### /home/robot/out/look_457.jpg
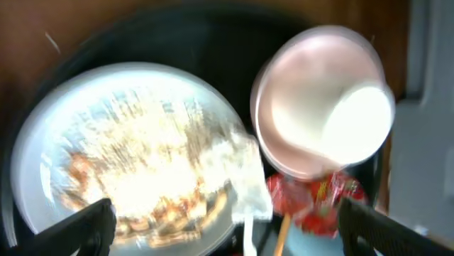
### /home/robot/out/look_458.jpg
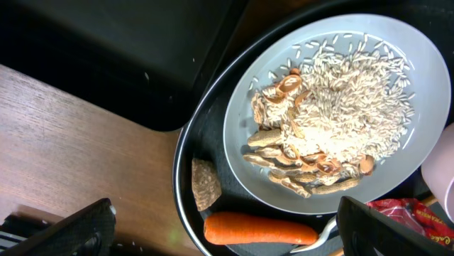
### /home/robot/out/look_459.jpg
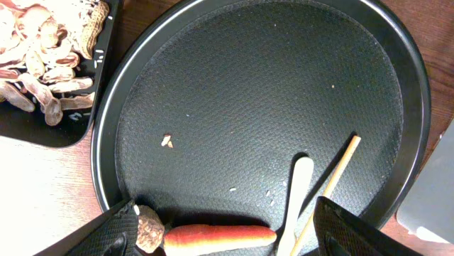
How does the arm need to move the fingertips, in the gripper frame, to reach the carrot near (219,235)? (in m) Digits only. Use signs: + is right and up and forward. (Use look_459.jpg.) (-0.008, -0.143, +0.103)
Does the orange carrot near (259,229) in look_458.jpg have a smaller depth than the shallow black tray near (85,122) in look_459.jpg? Nope.
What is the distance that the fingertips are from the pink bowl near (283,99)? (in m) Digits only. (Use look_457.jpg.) 0.117
